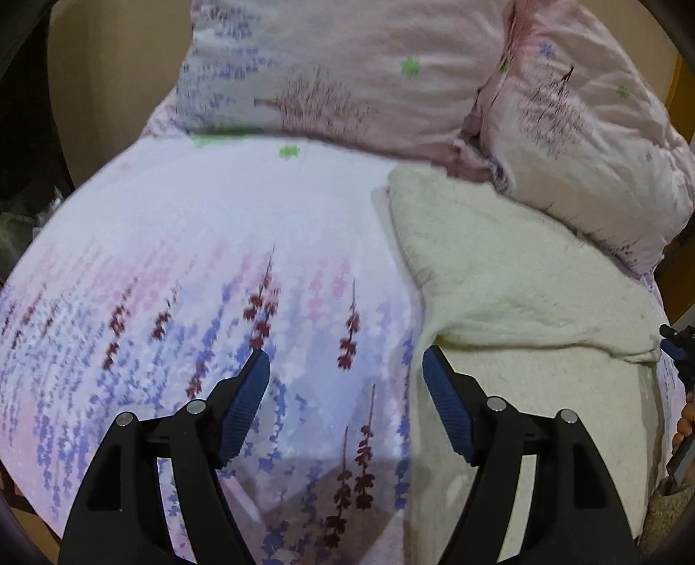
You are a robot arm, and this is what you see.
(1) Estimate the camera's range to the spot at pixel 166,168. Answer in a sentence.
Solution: The camera sees the spot at pixel 166,168 at a depth of 22.7 cm.
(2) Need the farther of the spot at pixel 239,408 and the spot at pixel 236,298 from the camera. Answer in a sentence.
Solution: Of the two, the spot at pixel 239,408 and the spot at pixel 236,298, the farther is the spot at pixel 236,298.
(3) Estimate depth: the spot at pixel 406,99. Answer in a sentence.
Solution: The spot at pixel 406,99 sits 23.6 cm from the camera.
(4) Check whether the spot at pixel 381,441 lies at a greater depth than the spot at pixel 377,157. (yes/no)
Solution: no
